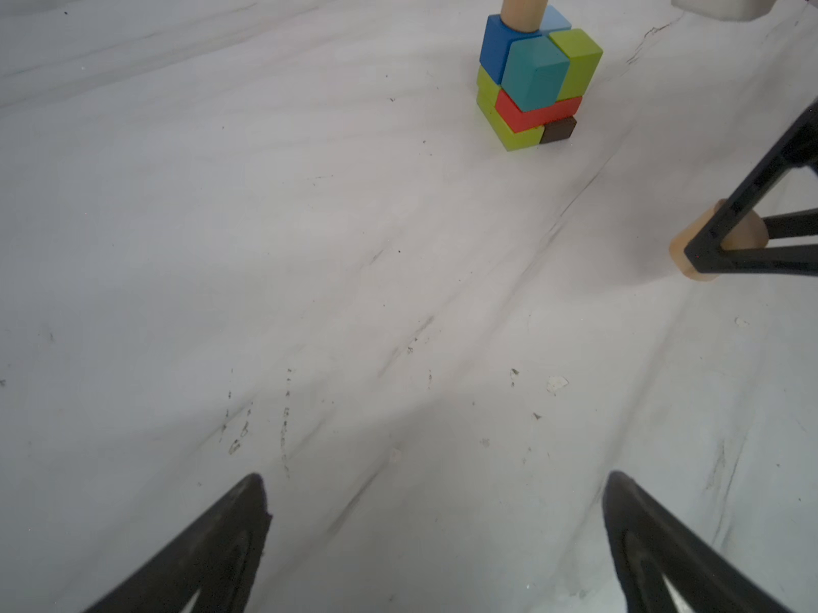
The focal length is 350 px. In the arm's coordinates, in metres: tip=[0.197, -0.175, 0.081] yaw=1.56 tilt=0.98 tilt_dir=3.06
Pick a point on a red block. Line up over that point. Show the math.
Red block: pixel (521, 120)
Where the gripper would land: (415, 499)
Error right in the picture ≈ 0.073 m
Error up in the picture ≈ 0.229 m
Picture right, in the arm's axes = (cos(yaw), sin(yaw)) = (cos(1.56), sin(1.56)) = (0.011, 1.000)
Picture up, in the arm's axes = (-sin(yaw), cos(yaw)) = (-1.000, 0.011)
Move = error right * picture right + error up * picture up = 0.073 * (0.011, 1.000) + 0.229 * (-1.000, 0.011) = (-0.228, 0.076) m
Target = tip + move = (0.197, -0.175) + (-0.228, 0.076) = (-0.031, -0.099) m
Distance to move = sqrt((-0.228)^2 + 0.076^2) = 0.240 m
Already lined up (within 0.02 m)? 0.240 >= 0.02, so no
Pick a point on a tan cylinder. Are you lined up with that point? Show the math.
Tan cylinder: pixel (528, 20)
Where the gripper would land: (415, 499)
Error right in the picture ≈ 0.067 m
Error up in the picture ≈ 0.266 m
Picture right, in the arm's axes = (cos(yaw), sin(yaw)) = (cos(1.56), sin(1.56)) = (0.011, 1.000)
Picture up, in the arm's axes = (-sin(yaw), cos(yaw)) = (-1.000, 0.011)
Move = error right * picture right + error up * picture up = 0.067 * (0.011, 1.000) + 0.266 * (-1.000, 0.011) = (-0.265, 0.070) m
Target = tip + move = (0.197, -0.175) + (-0.265, 0.070) = (-0.068, -0.105) m
Distance to move = sqrt((-0.265)^2 + 0.070^2) = 0.274 m
Lined up (within 0.02 m)? 0.274 >= 0.02, so no
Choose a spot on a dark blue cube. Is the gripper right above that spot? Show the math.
Dark blue cube: pixel (500, 37)
Where the gripper would land: (415, 499)
Error right in the picture ≈ 0.052 m
Error up in the picture ≈ 0.267 m
Picture right, in the arm's axes = (cos(yaw), sin(yaw)) = (cos(1.56), sin(1.56)) = (0.011, 1.000)
Picture up, in the arm's axes = (-sin(yaw), cos(yaw)) = (-1.000, 0.011)
Move = error right * picture right + error up * picture up = 0.052 * (0.011, 1.000) + 0.267 * (-1.000, 0.011) = (-0.266, 0.055) m
Target = tip + move = (0.197, -0.175) + (-0.266, 0.055) = (-0.069, -0.120) m
Distance to move = sqrt((-0.266)^2 + 0.055^2) = 0.272 m
Lined up (within 0.02 m)? 0.272 >= 0.02, so no
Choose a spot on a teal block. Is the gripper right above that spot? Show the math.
Teal block: pixel (538, 65)
Where the gripper would land: (415, 499)
Error right in the picture ≈ 0.073 m
Error up in the picture ≈ 0.232 m
Picture right, in the arm's axes = (cos(yaw), sin(yaw)) = (cos(1.56), sin(1.56)) = (0.011, 1.000)
Picture up, in the arm's axes = (-sin(yaw), cos(yaw)) = (-1.000, 0.011)
Move = error right * picture right + error up * picture up = 0.073 * (0.011, 1.000) + 0.232 * (-1.000, 0.011) = (-0.231, 0.076) m
Target = tip + move = (0.197, -0.175) + (-0.231, 0.076) = (-0.034, -0.099) m
Distance to move = sqrt((-0.231)^2 + 0.076^2) = 0.243 m
Lined up (within 0.02 m)? 0.243 >= 0.02, so no
